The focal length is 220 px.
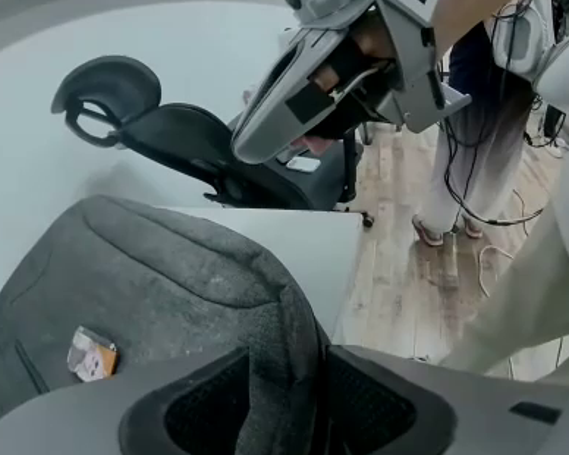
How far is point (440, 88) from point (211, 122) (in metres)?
0.32

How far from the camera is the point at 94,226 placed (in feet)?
0.72

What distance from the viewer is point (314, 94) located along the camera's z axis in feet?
0.38

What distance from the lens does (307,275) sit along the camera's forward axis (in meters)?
0.20

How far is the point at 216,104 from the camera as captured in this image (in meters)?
1.09

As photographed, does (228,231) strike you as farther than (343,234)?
No

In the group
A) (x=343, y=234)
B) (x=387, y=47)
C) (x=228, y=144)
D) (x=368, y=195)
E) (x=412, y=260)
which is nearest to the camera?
(x=387, y=47)

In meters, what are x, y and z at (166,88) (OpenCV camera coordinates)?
(-0.505, -0.602, 0.808)

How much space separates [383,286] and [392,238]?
32.6 cm

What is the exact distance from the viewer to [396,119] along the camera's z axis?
0.459ft

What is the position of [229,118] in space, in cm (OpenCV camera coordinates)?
(-31.7, -63.6, 119.8)

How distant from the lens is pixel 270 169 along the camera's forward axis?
21.40 inches

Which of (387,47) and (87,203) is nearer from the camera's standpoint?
(387,47)

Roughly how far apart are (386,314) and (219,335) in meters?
1.06

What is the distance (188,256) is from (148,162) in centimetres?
81.2

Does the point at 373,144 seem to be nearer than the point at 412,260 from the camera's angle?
No

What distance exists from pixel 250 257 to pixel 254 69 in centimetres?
168.8

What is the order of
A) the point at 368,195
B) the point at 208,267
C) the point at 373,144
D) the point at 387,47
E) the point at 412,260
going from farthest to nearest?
1. the point at 373,144
2. the point at 368,195
3. the point at 412,260
4. the point at 208,267
5. the point at 387,47

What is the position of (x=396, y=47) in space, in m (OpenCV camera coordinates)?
(0.055, -0.090, 0.087)

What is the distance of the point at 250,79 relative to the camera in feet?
4.41

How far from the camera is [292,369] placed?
96mm

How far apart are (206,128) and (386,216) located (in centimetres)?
128.0

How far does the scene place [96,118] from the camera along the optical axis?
36.0cm
